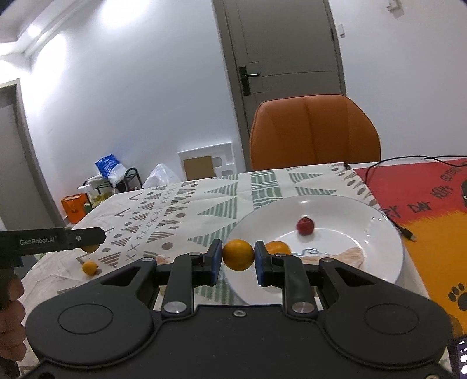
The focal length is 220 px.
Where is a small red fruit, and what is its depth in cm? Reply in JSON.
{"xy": [305, 226], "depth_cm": 28.1}
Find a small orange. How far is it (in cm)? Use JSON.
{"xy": [90, 267], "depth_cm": 27.9}
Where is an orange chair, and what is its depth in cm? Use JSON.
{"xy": [314, 131], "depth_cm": 73.6}
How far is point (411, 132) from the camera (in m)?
0.763
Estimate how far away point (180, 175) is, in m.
1.840
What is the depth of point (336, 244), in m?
0.255
